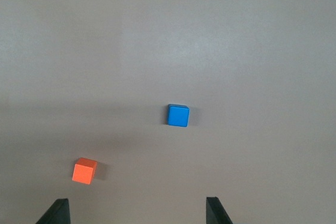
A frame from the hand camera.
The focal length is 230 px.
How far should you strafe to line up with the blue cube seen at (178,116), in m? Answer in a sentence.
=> With respect to the gripper tips, the lateral displacement of the blue cube seen at (178,116) is 0.08m right.
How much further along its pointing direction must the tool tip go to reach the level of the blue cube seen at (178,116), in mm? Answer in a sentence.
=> The blue cube seen at (178,116) lies ahead of the gripper tips, along the gripper axis, by 433mm.
